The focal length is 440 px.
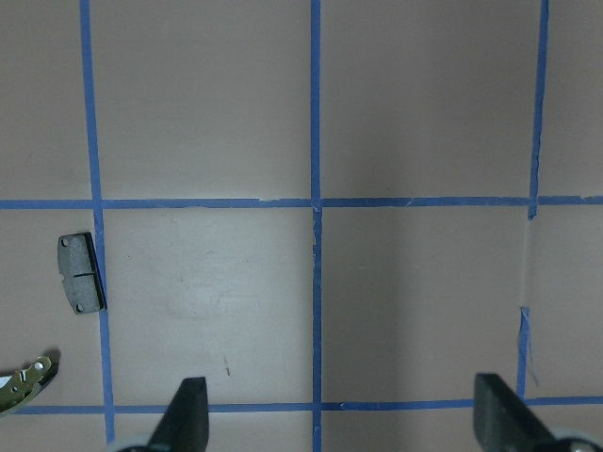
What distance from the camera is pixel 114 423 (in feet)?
1.662

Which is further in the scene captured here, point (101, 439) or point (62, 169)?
point (101, 439)

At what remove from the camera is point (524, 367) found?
51.1cm

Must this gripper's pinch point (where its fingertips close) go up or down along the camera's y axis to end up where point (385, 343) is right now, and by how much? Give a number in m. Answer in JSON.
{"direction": "down", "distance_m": 0.078}

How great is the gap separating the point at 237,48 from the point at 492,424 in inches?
16.85

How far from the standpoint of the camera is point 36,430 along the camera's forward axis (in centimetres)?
50.5

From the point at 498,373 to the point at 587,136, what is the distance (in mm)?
287

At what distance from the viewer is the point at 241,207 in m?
0.479

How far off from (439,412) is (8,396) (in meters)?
0.494

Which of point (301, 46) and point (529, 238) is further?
point (529, 238)

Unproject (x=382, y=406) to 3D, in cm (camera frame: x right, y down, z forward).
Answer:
(9.0, 21.3, 51.1)

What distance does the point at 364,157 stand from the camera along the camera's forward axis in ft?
1.559

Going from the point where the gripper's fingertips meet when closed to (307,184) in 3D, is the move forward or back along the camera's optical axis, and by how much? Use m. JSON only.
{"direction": "forward", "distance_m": 0.317}

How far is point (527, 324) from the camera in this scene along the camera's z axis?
504 millimetres

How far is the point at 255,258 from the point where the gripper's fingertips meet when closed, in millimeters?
333

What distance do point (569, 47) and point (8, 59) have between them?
59.4 centimetres

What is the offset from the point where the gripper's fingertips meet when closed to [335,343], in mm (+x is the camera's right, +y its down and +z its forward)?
(23, 77, 340)

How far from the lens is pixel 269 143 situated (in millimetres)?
471

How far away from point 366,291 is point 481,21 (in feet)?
1.038

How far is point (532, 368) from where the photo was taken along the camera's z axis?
512 mm

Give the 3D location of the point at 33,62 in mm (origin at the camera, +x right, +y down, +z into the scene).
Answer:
(-285, -170, 454)

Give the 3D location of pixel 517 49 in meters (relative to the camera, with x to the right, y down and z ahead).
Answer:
(0.227, -0.188, 0.465)

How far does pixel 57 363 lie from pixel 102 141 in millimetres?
257

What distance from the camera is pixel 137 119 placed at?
464 millimetres

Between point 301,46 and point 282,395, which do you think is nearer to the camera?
point 301,46
